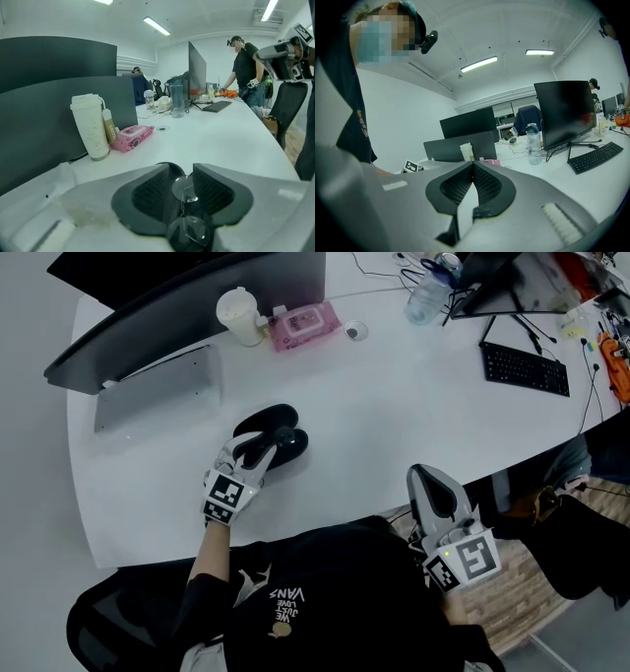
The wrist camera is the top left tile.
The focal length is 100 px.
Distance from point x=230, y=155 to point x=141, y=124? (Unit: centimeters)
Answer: 46.5
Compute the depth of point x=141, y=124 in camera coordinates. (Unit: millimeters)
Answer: 573
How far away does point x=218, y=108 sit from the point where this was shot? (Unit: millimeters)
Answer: 633
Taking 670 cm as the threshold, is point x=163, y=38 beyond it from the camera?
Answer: No.
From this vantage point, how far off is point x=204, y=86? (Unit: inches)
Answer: 36.7
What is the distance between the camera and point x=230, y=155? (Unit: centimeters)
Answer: 22.3
